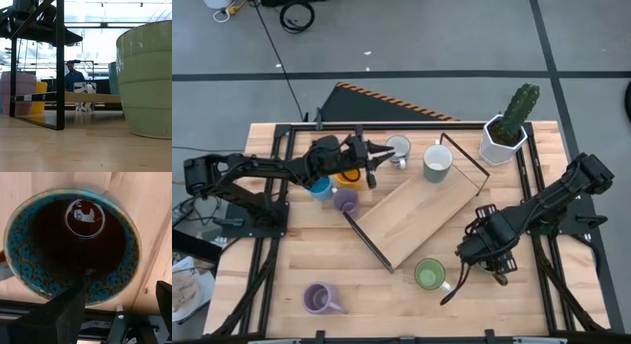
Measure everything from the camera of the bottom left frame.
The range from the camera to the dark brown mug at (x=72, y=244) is 21.9 cm.
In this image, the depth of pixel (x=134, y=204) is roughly 20.2 cm.
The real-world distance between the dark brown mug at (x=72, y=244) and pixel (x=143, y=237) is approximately 10.2 cm.
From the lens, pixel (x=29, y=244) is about 14.3 cm away.
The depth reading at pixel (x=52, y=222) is 20.3 cm.
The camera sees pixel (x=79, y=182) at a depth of 19.6 cm.
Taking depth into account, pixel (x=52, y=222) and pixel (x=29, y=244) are 6.8 cm apart.
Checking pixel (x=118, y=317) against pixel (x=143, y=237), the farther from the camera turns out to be pixel (x=118, y=317).
